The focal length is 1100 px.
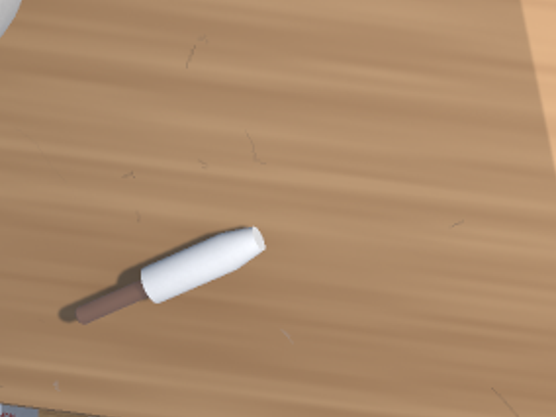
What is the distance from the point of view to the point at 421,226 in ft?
0.738

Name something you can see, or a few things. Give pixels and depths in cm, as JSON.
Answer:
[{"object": "plug", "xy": [181, 273], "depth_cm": 22.7}]

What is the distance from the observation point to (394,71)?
21.3cm

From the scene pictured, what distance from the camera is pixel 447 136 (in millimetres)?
216

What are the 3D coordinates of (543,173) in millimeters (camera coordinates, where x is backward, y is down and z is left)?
(-217, -7, -53)

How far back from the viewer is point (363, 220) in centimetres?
22.6

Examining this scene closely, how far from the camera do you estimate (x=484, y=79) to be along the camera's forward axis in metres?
0.211

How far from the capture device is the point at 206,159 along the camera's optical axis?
0.739 ft

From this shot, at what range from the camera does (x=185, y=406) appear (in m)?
0.250

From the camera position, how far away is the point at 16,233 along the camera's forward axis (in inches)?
9.36
